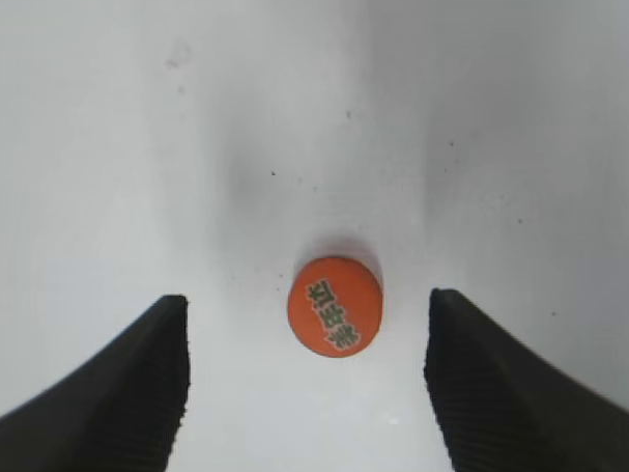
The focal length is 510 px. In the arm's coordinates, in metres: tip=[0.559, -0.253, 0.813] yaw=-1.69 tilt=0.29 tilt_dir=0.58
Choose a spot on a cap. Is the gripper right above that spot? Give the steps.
Cap: pixel (335, 305)
Going straight down, the gripper lands at: (319, 306)
Gap right in the image ≈ 0.004 m
Gap up in the image ≈ 0.000 m
Image right, in the arm's axes = (cos(yaw), sin(yaw)) = (cos(-1.69), sin(-1.69)) = (-0.119, -0.993)
Image up, in the arm's axes = (-sin(yaw), cos(yaw)) = (0.993, -0.119)
Move = gap right * image right + gap up * image up = 0.004 * (-0.119, -0.993) + 0.000 * (0.993, -0.119) = (0.000, -0.004) m
New position = tip + move = (0.559, -0.253) + (0.000, -0.004) = (0.559, -0.257) m
Length of the move = sqrt(0.000^2 + (-0.004)^2) = 0.004 m
Lined up (within 0.02 m)? 0.004 < 0.02, so yes
